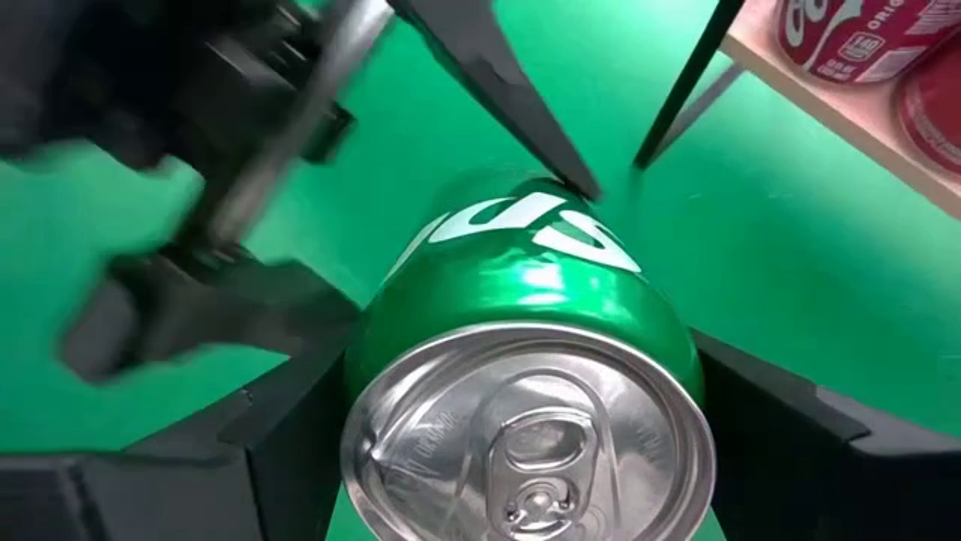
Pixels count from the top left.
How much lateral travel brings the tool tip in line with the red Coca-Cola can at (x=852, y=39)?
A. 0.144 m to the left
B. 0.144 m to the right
B.
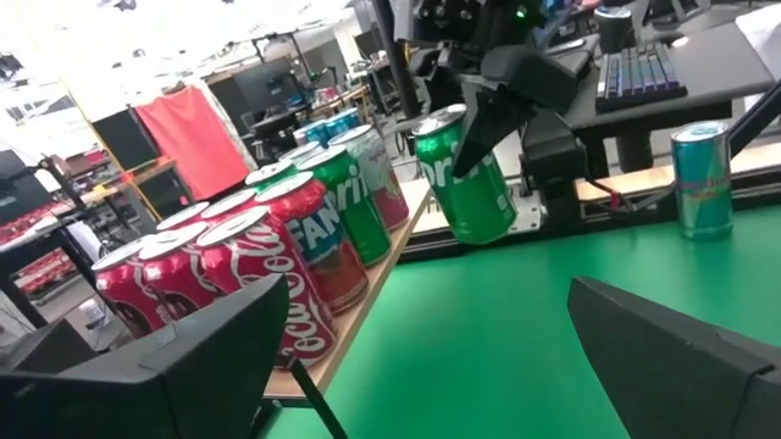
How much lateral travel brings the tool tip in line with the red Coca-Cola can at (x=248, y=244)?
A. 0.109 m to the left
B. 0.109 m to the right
A.
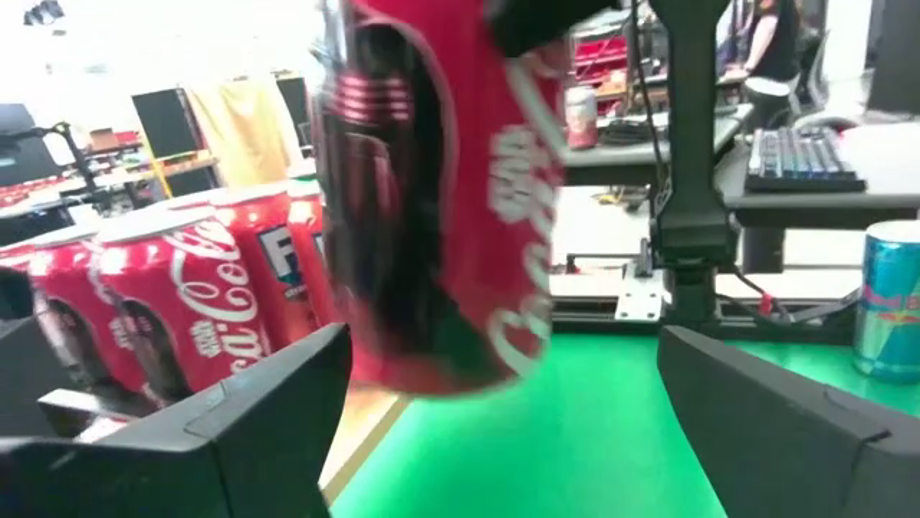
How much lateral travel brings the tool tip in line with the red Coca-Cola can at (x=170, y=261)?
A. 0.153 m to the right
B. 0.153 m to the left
B.
